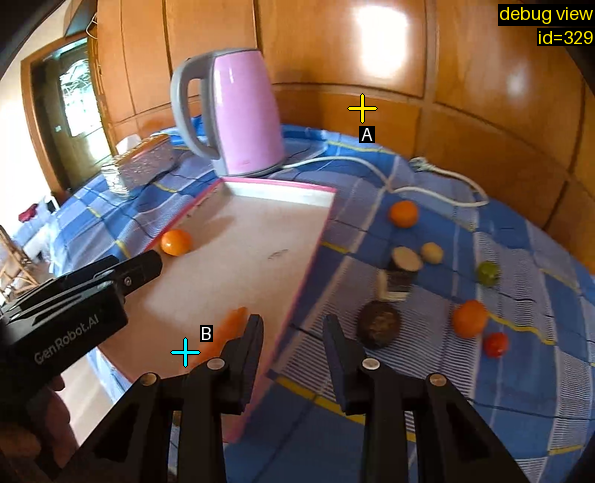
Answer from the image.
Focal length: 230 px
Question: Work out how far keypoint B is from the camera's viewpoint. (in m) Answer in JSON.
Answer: {"estimate_m": 0.174}

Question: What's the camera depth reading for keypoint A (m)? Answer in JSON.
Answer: {"estimate_m": 0.394}

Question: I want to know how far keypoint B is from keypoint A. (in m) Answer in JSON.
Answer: {"estimate_m": 0.519}

